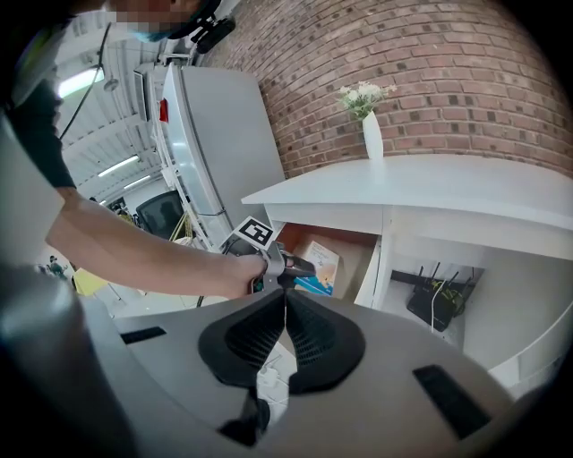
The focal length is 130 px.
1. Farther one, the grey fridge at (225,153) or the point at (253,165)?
The point at (253,165).
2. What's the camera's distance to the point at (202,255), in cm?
About 17.5 cm.
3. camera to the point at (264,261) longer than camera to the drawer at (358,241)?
No.
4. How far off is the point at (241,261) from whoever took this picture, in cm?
About 20.1 cm.
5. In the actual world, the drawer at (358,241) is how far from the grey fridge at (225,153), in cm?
About 70.0 cm.
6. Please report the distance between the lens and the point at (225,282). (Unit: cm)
About 17.9 cm.
